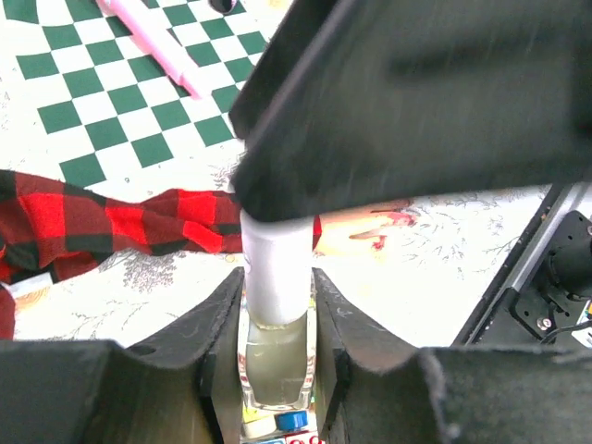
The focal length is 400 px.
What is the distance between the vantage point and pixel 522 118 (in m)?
0.07

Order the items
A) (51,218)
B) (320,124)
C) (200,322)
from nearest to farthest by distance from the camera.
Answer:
(320,124) < (200,322) < (51,218)

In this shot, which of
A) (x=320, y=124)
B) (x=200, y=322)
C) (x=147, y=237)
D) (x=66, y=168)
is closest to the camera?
(x=320, y=124)

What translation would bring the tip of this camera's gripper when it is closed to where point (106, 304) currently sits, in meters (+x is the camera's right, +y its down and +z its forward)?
(-0.168, 0.056, 0.211)

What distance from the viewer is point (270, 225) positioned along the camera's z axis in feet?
0.24

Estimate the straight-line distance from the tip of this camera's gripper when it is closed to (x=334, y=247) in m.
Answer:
0.28

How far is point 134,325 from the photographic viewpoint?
1.176 feet

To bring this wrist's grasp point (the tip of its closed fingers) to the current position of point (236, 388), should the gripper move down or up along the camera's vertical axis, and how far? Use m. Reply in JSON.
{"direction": "down", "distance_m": 0.028}

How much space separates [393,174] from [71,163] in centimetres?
42.3

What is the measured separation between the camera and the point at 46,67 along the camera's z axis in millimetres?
444

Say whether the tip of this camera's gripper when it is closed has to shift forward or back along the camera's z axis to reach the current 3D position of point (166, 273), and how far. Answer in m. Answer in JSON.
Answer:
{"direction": "forward", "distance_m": 0.236}

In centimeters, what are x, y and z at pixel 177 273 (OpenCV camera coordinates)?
(-11.7, 5.1, 38.7)

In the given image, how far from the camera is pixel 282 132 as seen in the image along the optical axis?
0.06m

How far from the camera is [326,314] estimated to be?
10.3cm

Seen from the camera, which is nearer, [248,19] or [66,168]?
[66,168]

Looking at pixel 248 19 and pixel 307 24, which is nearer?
pixel 307 24

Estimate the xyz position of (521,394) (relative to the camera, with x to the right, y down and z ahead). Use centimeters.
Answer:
(1.8, 1.4, 3.2)

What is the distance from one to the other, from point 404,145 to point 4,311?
343 mm

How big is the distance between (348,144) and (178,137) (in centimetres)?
41.9

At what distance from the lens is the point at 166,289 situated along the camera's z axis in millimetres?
379

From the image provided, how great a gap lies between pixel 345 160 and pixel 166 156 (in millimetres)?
404

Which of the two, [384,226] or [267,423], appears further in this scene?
[384,226]

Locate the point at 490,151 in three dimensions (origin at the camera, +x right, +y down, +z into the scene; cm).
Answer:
(3.2, -1.2, 6.7)

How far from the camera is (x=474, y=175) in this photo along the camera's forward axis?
0.222 ft

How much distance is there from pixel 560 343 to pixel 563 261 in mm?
95

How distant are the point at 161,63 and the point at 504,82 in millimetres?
479

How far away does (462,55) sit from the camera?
6.0 cm
